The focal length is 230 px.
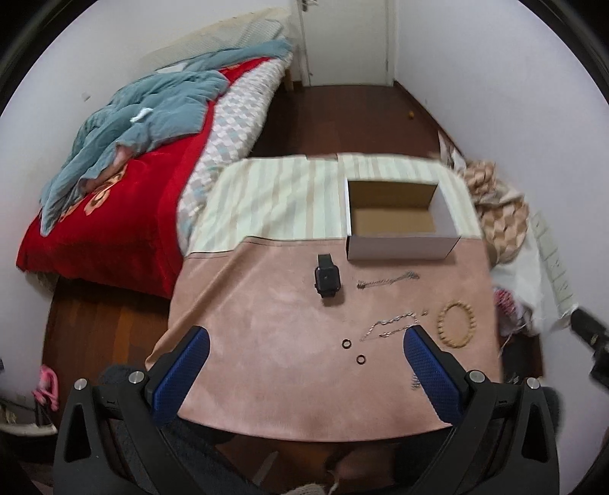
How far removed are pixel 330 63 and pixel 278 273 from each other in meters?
2.328

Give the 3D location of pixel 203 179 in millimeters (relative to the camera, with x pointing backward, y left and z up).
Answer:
(-501, 246, 190)

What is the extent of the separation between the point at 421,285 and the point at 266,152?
1.264m

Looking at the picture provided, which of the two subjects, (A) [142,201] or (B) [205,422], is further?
(A) [142,201]

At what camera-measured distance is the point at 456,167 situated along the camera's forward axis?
809mm

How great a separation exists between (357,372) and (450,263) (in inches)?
9.62

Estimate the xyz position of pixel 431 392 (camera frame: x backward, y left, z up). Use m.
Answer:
(-0.078, -0.054, -0.058)

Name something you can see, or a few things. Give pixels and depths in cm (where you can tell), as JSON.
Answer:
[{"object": "table", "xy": [267, 380], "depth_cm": 29.6}, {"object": "thin chain", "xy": [388, 281]}, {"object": "black watch", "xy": [327, 280], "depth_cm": 31.7}, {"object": "wooden bead bracelet", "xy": [456, 324]}, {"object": "open cardboard box", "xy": [399, 247], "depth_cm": 33.6}]

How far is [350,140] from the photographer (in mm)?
1306

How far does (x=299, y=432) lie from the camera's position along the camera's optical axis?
25.3 centimetres

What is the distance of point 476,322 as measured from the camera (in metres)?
0.296

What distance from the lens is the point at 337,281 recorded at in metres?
0.318

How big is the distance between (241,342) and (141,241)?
37.3 centimetres

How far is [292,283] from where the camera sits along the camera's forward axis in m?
0.370

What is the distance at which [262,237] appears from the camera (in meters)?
0.404

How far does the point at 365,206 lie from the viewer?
42.6cm

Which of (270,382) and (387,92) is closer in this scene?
(270,382)
